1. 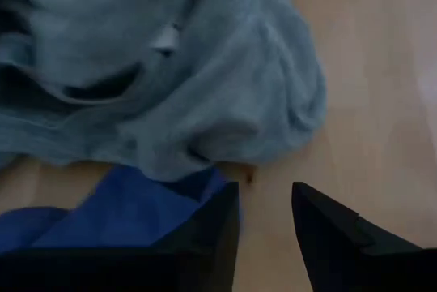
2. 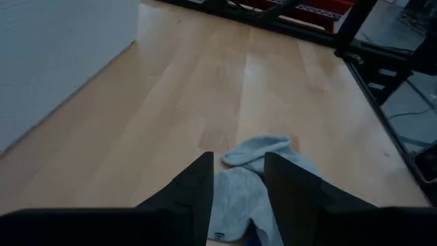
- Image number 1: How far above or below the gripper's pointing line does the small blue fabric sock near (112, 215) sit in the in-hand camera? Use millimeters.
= down: 33
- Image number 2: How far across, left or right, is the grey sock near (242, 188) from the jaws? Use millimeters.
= right: 10
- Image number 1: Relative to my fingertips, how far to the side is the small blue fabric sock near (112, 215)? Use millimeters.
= left: 83
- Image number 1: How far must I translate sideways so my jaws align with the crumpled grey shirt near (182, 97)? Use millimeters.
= left: 36
